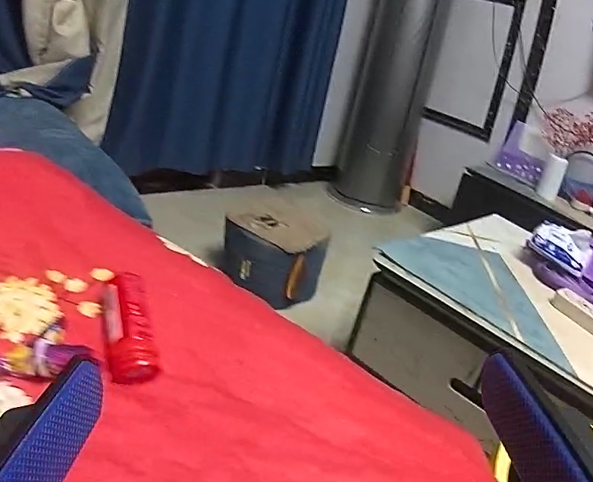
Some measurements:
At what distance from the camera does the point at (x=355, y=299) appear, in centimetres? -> 163.2 centimetres
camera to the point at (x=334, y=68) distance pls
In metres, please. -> 2.375 metres
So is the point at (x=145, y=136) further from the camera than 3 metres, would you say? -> no
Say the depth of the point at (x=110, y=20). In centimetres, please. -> 148.2 centimetres
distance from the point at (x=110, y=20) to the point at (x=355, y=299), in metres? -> 1.359 metres
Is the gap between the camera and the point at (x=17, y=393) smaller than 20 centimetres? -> no
